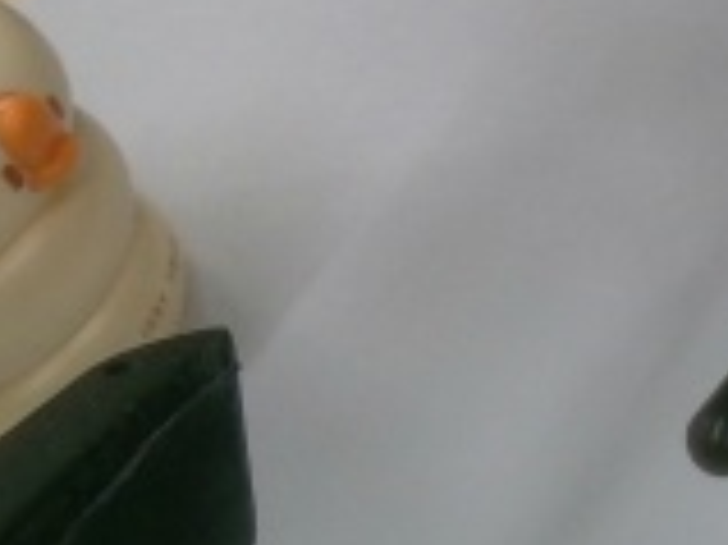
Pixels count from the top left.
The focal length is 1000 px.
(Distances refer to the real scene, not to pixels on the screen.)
How far from the spot at pixel (400, 89) is the spot at pixel (34, 75)? Answer: Around 14 centimetres.
i need the depth for the spot at pixel (194, 171) Answer: It's roughly 36 centimetres from the lens.
Find the depth of the spot at pixel (450, 222). Answer: About 31 centimetres.
depth of the spot at pixel (34, 75) Answer: Approximately 25 centimetres.
Looking at this photo, what's the depth of the spot at pixel (295, 272)? Answer: Maybe 32 centimetres.
